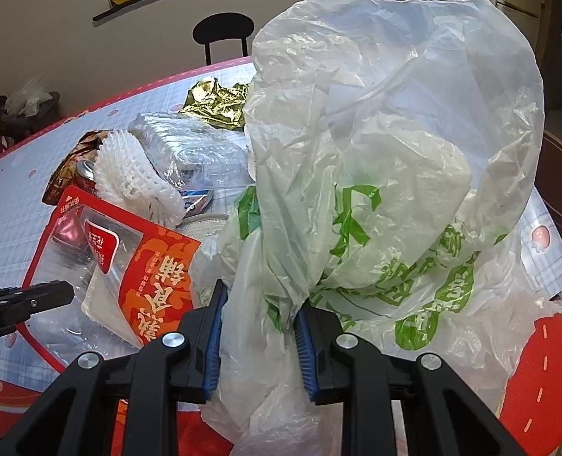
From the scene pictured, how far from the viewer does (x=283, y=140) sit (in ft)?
0.330

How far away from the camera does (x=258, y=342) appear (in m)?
0.086

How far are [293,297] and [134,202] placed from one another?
174 mm

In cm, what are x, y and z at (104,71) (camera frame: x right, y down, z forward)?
(-83.2, -74.4, 101.1)

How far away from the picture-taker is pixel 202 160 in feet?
0.855

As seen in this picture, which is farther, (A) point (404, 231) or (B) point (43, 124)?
(B) point (43, 124)

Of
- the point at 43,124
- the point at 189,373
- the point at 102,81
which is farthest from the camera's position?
the point at 102,81

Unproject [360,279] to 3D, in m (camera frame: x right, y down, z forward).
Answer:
(0.034, 0.022, 0.116)

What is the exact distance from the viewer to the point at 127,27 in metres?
0.902

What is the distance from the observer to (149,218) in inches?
8.84

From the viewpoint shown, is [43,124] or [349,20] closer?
[349,20]

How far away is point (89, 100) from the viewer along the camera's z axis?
1.079 metres

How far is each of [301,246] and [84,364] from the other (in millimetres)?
78

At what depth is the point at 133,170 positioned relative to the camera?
0.727 ft

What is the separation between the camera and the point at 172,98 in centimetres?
47.5

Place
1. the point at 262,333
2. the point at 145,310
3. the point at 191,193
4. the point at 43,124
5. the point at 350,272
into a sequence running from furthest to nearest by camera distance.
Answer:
the point at 43,124 > the point at 191,193 > the point at 145,310 > the point at 350,272 > the point at 262,333

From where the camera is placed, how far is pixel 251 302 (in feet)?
0.292

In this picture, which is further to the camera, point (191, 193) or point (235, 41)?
point (235, 41)

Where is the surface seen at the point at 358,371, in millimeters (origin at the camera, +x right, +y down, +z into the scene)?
(21, 37, 65)

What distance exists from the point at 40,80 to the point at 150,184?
1415mm

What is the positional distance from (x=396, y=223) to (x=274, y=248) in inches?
2.32

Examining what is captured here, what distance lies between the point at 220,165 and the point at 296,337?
220 mm

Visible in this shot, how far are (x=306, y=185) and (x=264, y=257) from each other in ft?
0.094
